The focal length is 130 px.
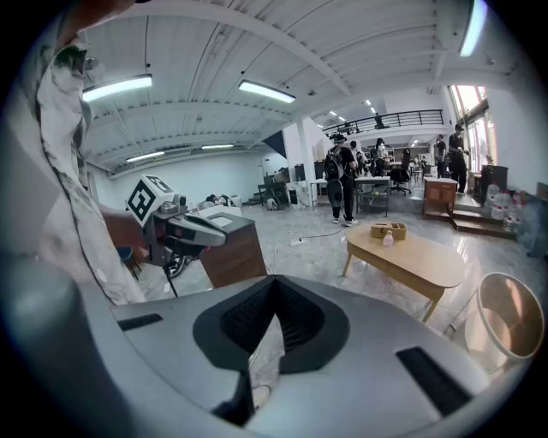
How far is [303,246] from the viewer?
6.629 ft

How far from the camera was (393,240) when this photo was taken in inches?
35.16

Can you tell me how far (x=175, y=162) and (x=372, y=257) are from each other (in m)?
6.426

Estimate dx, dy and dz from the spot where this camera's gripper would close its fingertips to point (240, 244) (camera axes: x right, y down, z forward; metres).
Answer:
(-0.303, 0.208, 0.958)

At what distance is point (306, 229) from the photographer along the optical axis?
2.596 m

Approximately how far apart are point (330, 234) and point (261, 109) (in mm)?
3635

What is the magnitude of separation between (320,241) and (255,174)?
18.147 ft

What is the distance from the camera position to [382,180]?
222.1 cm

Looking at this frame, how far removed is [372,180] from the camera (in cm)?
239.9

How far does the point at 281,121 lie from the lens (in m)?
3.817

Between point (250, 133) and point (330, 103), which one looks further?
point (250, 133)

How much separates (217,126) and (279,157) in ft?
14.045

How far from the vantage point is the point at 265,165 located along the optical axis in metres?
6.866

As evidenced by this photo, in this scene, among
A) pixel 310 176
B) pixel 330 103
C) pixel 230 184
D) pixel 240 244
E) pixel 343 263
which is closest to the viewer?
pixel 240 244

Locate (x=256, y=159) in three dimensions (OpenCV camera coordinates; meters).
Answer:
(-1.064, -2.856, 6.511)

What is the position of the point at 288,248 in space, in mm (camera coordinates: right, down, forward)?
(188, 573, 2077)

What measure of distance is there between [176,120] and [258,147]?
4508 millimetres

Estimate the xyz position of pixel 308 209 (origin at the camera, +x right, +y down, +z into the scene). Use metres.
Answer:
(0.982, -0.137, 3.906)

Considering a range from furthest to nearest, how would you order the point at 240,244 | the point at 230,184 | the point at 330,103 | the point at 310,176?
the point at 230,184 → the point at 310,176 → the point at 330,103 → the point at 240,244

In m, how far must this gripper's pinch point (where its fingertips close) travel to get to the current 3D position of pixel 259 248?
1.127

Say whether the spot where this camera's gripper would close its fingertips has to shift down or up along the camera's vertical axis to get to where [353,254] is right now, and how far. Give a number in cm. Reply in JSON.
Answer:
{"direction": "down", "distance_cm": 32.8}

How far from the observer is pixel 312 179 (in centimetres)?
400.7

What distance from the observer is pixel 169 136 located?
300.0 centimetres

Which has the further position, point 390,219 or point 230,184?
point 230,184

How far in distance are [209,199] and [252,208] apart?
1.763 m

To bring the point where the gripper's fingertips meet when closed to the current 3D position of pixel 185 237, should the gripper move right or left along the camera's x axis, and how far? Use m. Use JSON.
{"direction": "left", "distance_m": 0.149}

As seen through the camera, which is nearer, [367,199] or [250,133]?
[367,199]
